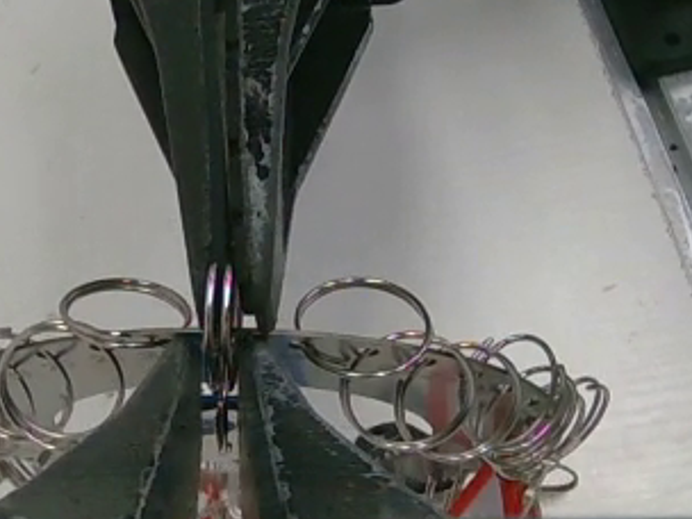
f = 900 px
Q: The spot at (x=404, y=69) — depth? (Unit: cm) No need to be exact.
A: about 38 centimetres
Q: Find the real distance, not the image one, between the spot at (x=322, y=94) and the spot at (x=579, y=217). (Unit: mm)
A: about 203 millimetres
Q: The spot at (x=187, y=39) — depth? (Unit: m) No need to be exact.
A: about 0.13 metres
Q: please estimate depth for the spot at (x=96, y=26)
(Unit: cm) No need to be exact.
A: about 41 centimetres
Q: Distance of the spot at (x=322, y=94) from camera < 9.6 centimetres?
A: no
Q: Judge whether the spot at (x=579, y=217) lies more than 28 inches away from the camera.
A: no
